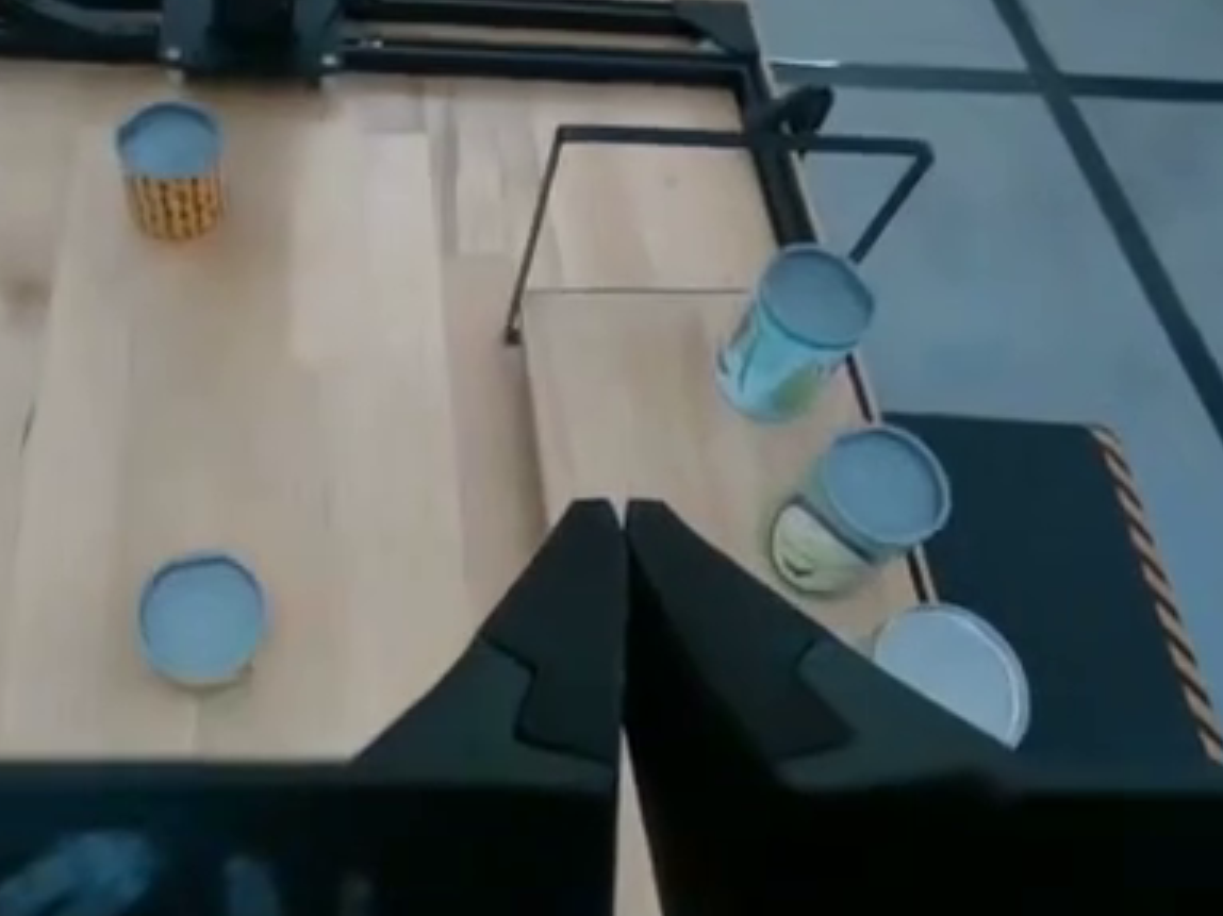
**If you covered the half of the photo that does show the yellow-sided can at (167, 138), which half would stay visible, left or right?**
right

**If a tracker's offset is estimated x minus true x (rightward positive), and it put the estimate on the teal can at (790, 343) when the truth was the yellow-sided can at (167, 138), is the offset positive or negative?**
positive

